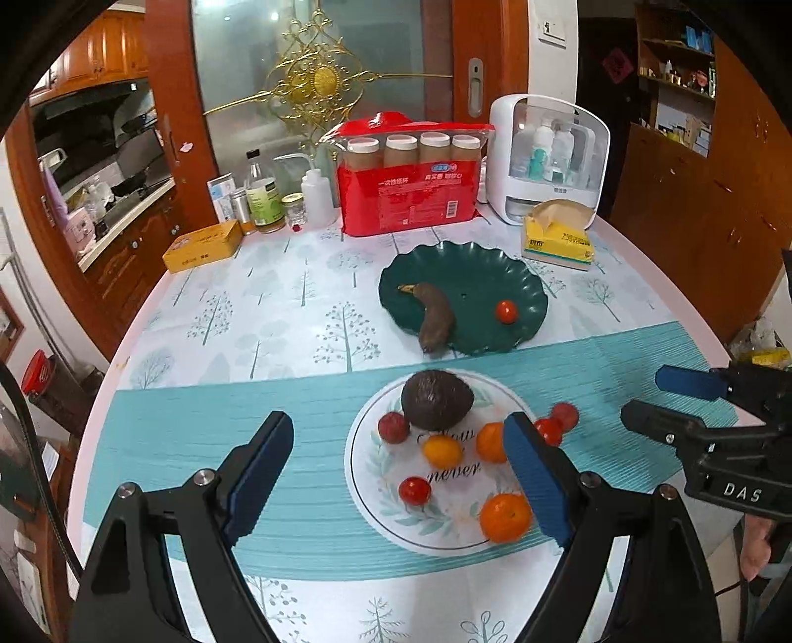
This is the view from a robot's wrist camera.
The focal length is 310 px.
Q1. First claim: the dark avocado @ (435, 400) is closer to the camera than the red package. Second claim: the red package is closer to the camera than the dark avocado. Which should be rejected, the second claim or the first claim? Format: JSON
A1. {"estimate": "the second claim"}

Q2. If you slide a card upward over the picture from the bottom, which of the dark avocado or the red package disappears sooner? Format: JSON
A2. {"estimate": "the dark avocado"}

